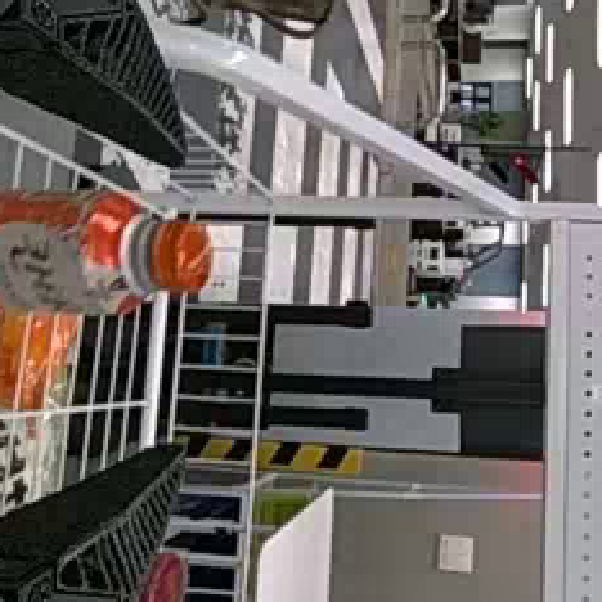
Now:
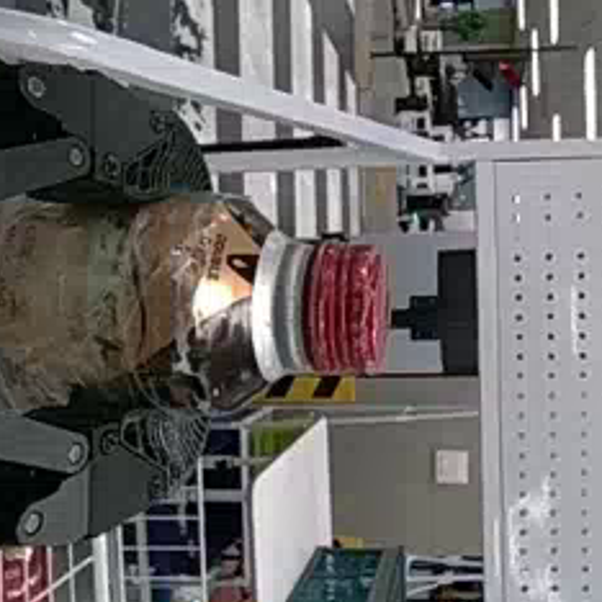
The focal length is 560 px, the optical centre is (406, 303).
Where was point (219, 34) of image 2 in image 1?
[259, 115]
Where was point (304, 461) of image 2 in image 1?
[310, 532]
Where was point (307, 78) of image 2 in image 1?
[334, 159]
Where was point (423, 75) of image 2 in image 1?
hidden
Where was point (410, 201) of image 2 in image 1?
[419, 283]
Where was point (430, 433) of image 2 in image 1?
[437, 514]
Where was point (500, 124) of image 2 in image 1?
hidden
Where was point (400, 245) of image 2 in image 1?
[418, 319]
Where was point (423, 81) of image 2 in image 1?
hidden
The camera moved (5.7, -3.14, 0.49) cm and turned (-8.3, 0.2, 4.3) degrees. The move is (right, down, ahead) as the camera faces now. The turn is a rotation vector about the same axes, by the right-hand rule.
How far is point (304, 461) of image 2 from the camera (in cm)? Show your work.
Match in image 1: (310, 532)
Lens distortion: small
Corrected for the turn = (310, 532) rotated by (8.3, -0.2, -4.3) degrees = (326, 448)
Shift in x = 326 - 304 = 22 px
Pixels from centre = 326 - 406 = -80 px
Depth = (focal length * move right - pixels from centre * move ahead) / shift = (560 * 5.7 - (-80) * 0.49) / 22 = (3192 - (-39.2)) / 22 = 3231.2 / 22 = 146.9 cm
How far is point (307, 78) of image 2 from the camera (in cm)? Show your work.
Match in image 1: (334, 159)
Lens distortion: small
Corrected for the turn = (334, 159) rotated by (8.3, -0.2, -4.3) degrees = (314, 75)
Shift in x = 314 - 307 = 7 px, too small to triangulate
Depth ~ 443.2 cm
